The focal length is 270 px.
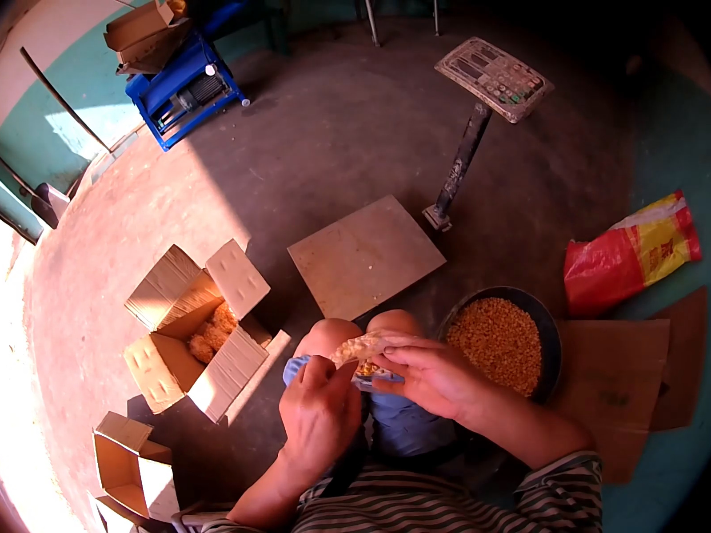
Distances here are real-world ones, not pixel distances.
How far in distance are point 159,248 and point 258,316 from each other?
0.635m

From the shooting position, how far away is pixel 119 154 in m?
1.411

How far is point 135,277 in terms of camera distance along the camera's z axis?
98.7 cm

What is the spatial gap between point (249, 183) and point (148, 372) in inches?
35.47

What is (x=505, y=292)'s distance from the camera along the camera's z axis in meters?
0.585

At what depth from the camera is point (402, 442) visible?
39.1 centimetres

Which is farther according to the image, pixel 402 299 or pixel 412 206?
pixel 412 206

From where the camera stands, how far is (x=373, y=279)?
831mm

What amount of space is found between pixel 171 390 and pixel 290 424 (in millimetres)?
560

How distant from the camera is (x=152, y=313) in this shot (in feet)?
2.062

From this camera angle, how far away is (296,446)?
0.793 ft

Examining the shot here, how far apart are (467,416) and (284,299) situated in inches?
31.19

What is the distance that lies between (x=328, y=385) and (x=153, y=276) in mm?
670

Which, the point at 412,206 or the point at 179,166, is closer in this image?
the point at 412,206

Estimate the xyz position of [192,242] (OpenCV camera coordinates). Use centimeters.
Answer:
(-70.0, -10.0, 102.9)

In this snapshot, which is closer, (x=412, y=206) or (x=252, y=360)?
(x=252, y=360)

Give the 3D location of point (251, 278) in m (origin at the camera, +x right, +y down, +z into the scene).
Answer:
(-0.272, 0.032, 0.684)

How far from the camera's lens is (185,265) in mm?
693

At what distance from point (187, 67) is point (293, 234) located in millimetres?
1196

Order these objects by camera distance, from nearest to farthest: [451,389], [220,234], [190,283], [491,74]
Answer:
[451,389] → [491,74] → [190,283] → [220,234]

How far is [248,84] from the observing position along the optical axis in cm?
161.1

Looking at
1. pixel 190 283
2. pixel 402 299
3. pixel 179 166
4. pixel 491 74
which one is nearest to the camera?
pixel 491 74

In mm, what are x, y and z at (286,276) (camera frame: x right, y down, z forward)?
(-247, 36, 962)
